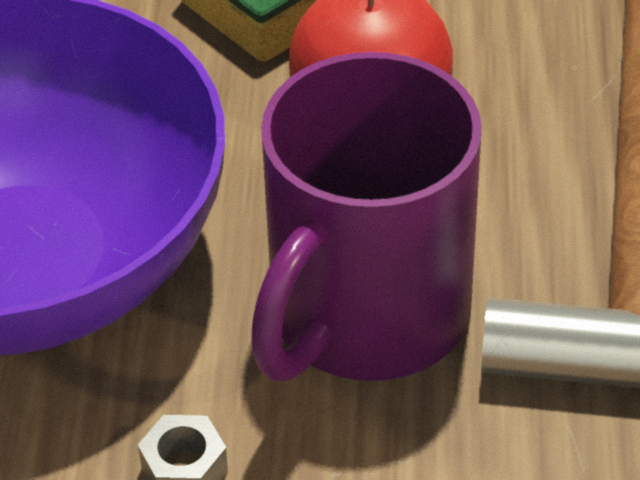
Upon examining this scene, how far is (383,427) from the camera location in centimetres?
66.7

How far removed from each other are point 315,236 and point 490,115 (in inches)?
6.67

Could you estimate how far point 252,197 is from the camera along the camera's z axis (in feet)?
2.435

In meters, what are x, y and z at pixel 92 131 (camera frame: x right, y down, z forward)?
(-0.088, -0.042, 0.747)

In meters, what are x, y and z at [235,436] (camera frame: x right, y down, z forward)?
(-0.029, 0.068, 0.666)

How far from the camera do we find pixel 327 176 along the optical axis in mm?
699

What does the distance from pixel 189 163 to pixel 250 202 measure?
0.036 metres

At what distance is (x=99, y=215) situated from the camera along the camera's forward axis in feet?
2.400

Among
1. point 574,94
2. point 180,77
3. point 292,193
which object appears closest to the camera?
point 292,193

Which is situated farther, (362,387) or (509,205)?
(509,205)

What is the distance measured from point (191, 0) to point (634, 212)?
0.220 metres

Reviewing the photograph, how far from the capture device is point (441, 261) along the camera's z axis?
2.120ft

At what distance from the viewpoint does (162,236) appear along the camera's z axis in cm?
71.0

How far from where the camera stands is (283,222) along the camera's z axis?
2.108 feet

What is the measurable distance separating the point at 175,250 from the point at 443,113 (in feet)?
0.339

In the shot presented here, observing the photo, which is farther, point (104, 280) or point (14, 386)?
point (14, 386)

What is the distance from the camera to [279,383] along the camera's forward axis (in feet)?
2.234
